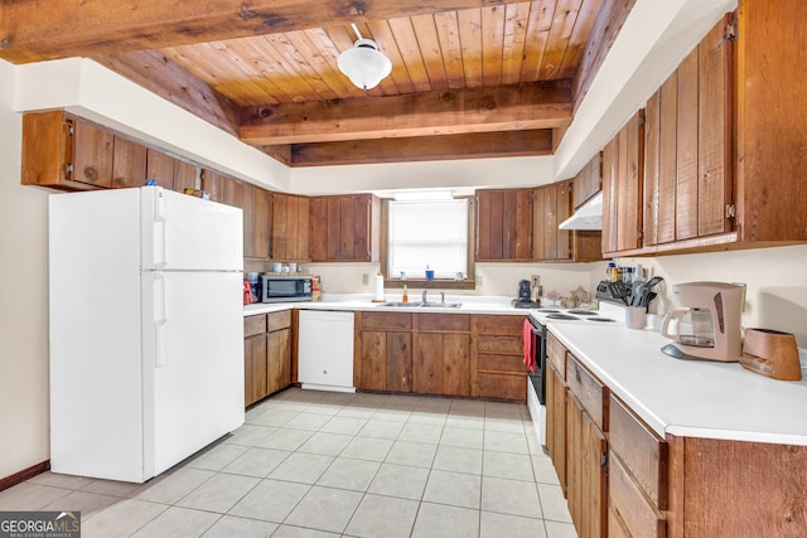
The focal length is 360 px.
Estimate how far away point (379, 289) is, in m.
4.043
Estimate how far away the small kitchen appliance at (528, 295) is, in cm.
371.3
